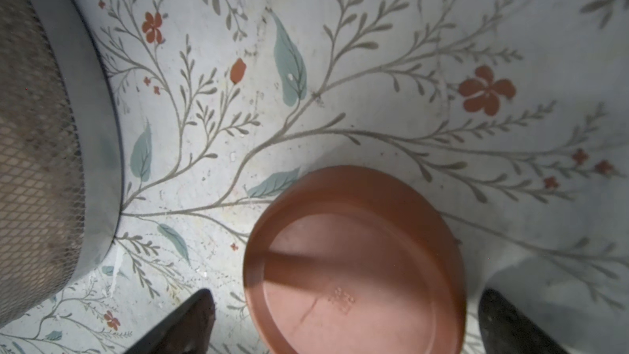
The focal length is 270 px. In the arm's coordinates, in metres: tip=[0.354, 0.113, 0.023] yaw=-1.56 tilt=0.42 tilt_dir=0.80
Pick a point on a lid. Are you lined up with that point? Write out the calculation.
Lid: pixel (354, 277)
Spot straight below the gripper: (350, 305)
Error right in the image ~ 0.003 m
Error up in the image ~ 0.015 m
Image right, in the arm's axes = (cos(yaw), sin(yaw)) = (cos(-1.56), sin(-1.56)) = (0.011, -1.000)
Image up, in the arm's axes = (-sin(yaw), cos(yaw)) = (1.000, 0.011)
Move = error right * image right + error up * image up = 0.003 * (0.011, -1.000) + 0.015 * (1.000, 0.011) = (0.015, -0.003) m
New position = tip + move = (0.354, 0.113) + (0.015, -0.003) = (0.369, 0.110) m
Length of the move = sqrt(0.015**2 + (-0.003)**2) = 0.015 m
Lined up (within 0.02 m)? 0.015 < 0.02, so yes
